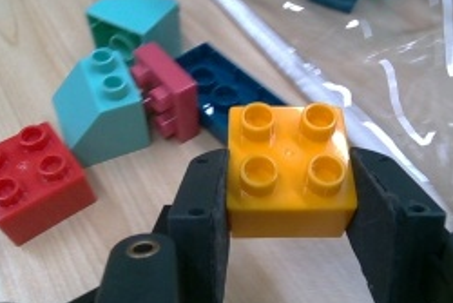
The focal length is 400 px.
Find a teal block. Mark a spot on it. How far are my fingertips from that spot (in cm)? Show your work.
Where the fingertips would meet: pixel (287, 175), depth ≈ 11.2 cm
Teal block: pixel (98, 111), depth ≈ 14.5 cm
Ahead = object depth − fingertip depth = 14.5 − 11.2 = 3.3 cm
Right of the fingertips ≈ -6.7 cm
Down from the fingertips ≈ -2.2 cm
Distance = √(ahead² + right² + down²) = √(3.3² + (-6.7)² + (-2.2)²) = 7.8 cm
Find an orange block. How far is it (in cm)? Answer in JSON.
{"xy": [290, 173], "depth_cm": 9.8}
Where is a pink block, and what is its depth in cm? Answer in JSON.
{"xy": [167, 98], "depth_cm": 15.4}
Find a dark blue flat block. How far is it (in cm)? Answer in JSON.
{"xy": [225, 87], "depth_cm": 18.0}
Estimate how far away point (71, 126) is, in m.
0.15
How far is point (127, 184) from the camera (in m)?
0.16
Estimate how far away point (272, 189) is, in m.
0.09
